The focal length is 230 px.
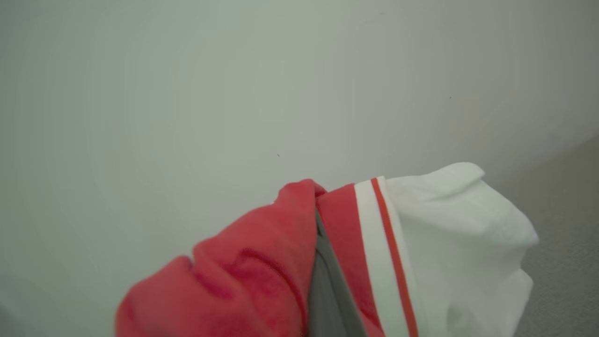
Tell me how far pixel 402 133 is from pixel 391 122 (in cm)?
4.5

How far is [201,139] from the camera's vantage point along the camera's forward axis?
25.31 inches

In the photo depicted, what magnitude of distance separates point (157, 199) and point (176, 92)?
309mm

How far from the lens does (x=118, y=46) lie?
581 millimetres

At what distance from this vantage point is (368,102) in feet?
2.104

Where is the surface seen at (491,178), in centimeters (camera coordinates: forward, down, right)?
(69.5, -2.9, 59.4)

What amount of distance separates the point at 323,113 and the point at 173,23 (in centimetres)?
45.5

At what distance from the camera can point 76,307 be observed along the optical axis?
716mm

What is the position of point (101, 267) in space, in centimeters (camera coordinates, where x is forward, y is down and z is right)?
(69.6, 24.8, -61.4)

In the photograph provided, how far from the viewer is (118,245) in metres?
0.687

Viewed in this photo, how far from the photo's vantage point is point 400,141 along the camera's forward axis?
666 millimetres

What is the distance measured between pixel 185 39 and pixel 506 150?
0.974 metres

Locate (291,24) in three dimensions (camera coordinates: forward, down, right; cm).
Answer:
(59.5, -43.0, -2.1)

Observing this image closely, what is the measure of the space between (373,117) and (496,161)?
16.34 inches

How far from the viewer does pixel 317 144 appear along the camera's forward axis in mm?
660

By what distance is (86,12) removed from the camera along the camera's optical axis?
55.7 cm

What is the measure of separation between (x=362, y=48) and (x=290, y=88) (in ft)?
0.724

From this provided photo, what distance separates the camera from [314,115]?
64.4 centimetres
